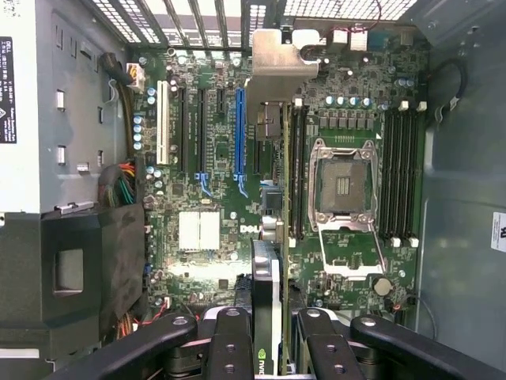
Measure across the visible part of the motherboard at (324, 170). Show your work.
Physical span ≈ 30.2 cm
Edges: (146, 169), (421, 172)
Span in the image = √((421 - 146)² + (172 - 169)²) = 275 px
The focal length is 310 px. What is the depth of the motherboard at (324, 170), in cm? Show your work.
Distance from the camera = focal length · physical span / span in the image = 310 · 30.2 / 275 = 34.0 cm
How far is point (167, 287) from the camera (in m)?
0.348
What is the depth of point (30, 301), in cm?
19.9
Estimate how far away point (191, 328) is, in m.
0.095
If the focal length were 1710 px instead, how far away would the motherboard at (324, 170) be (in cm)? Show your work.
Distance from the camera = focal length · physical span / span in the image = 1710 · 30.2 / 275 = 187.8 cm
